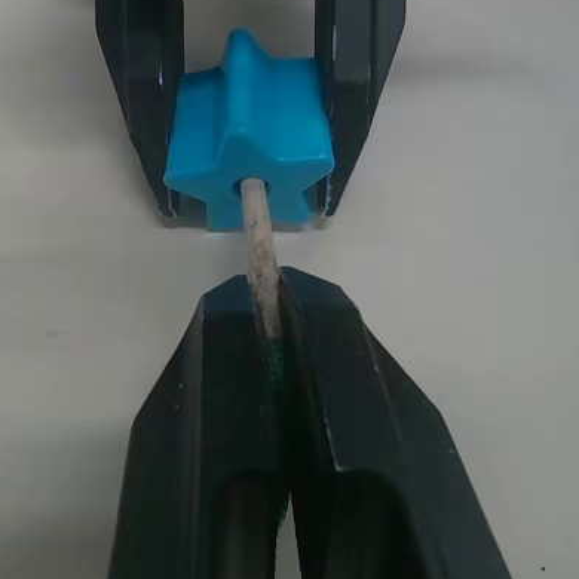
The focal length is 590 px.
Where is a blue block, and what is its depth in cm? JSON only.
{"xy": [247, 150], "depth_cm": 10.9}
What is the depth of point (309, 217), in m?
0.130
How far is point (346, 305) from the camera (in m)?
0.077
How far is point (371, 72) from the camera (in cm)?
11.5
